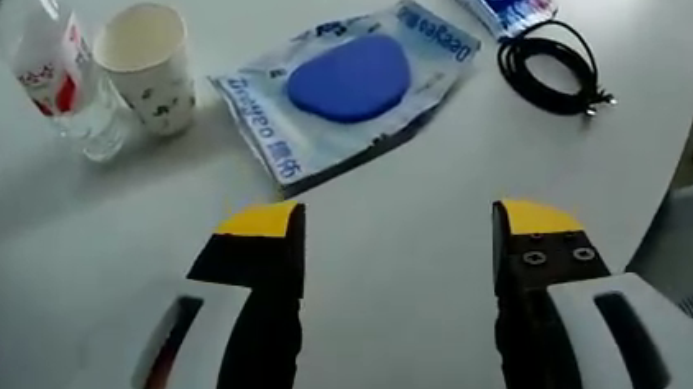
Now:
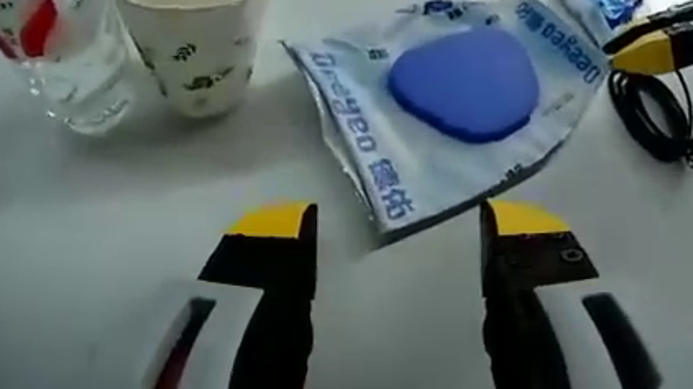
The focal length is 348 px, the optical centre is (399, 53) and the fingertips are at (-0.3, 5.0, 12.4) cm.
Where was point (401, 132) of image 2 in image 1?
[296, 123]
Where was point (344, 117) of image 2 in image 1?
[249, 117]
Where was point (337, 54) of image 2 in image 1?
[248, 78]
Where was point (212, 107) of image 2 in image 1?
[174, 126]
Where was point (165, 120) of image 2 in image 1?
[148, 140]
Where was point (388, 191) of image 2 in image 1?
[282, 161]
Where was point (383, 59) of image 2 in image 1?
[281, 76]
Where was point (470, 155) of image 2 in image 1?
[348, 131]
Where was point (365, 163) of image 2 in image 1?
[264, 144]
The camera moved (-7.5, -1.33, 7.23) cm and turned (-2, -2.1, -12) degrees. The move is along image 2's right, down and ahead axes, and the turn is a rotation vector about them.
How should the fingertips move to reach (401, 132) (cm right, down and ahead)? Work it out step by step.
In image 1: (296, 123)
Lens distortion: too large to triangulate
Depth by eye: about 17.1 cm
Right of the camera = (x - centre x) * depth / focal length = (401 - 399) * 17.1 / 348 = 0.1 cm
Down from the camera = (y - centre y) * depth / focal length = (132 - 53) * 17.1 / 348 = 3.9 cm
From the fingertips = (right, down, depth) - fingertips = (0.1, 3.9, 17.1) - (-0.3, 5.0, 12.4) = (0.4, -1.1, 4.7) cm
Between the fingers? no
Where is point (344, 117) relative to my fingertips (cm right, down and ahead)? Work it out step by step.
In image 1: (249, 117)
Lens distortion: too large to triangulate
Depth by eye: about 15.1 cm
Right of the camera = (x - centre x) * depth / focal length = (344 - 399) * 15.1 / 348 = -2.4 cm
Down from the camera = (y - centre y) * depth / focal length = (117 - 53) * 15.1 / 348 = 2.8 cm
From the fingertips = (right, down, depth) - fingertips = (-2.4, 2.8, 15.1) - (-0.3, 5.0, 12.4) = (-2.1, -2.2, 2.7) cm
Between the fingers? no
